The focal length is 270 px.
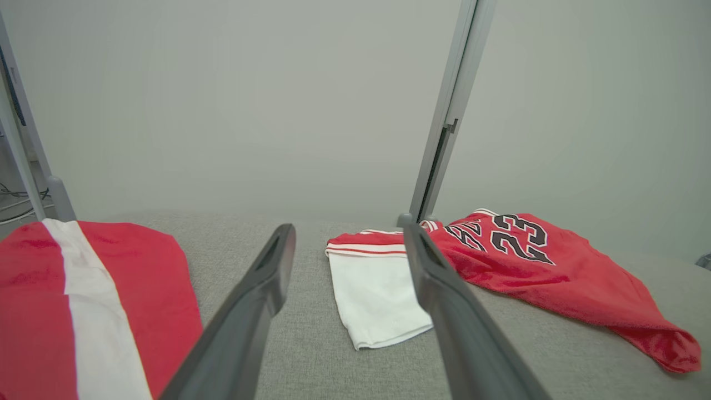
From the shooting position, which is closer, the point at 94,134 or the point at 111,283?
the point at 111,283

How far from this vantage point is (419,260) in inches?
3.38

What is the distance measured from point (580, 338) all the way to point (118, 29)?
91.0 centimetres

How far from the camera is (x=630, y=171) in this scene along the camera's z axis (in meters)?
0.720

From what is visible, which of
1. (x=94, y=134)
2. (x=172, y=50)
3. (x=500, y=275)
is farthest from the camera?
(x=94, y=134)

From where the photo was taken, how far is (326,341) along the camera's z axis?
0.737 ft

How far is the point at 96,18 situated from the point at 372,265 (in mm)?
746

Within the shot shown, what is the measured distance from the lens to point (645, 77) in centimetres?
60.7

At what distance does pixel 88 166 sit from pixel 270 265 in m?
0.898

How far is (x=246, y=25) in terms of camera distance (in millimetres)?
545

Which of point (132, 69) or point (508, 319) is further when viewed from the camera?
point (132, 69)

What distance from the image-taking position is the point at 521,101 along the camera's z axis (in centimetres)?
63.4

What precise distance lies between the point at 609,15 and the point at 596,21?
0.094 ft

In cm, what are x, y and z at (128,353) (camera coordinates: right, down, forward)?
(-15.9, 9.9, 18.1)

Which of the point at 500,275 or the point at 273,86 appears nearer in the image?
the point at 500,275

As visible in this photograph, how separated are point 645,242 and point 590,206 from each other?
0.924 feet

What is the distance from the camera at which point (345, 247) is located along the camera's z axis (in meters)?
0.315

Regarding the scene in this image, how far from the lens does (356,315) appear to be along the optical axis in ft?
0.802

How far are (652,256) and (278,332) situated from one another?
0.653m

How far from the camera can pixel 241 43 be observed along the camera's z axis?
22.03 inches

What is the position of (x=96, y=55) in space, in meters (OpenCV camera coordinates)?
(-0.560, -0.332, 0.552)

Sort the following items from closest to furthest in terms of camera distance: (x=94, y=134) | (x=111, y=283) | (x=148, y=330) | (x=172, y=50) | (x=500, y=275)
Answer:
(x=148, y=330) → (x=111, y=283) → (x=500, y=275) → (x=172, y=50) → (x=94, y=134)

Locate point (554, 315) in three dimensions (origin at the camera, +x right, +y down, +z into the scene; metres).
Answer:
(0.207, 0.112, 0.284)
